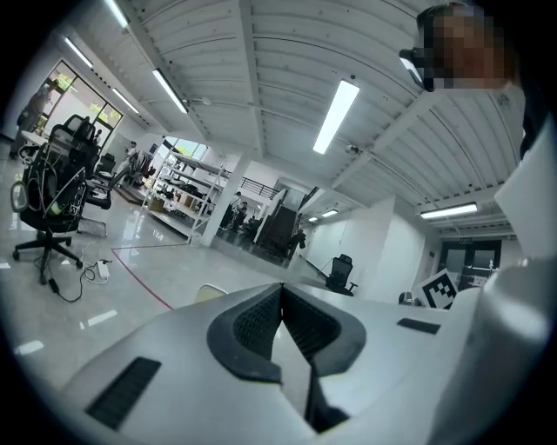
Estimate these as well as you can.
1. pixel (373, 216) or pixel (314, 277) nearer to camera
Pixel (373, 216)
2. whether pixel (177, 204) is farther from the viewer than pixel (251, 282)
Yes
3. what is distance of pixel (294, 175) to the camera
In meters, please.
3.23 m
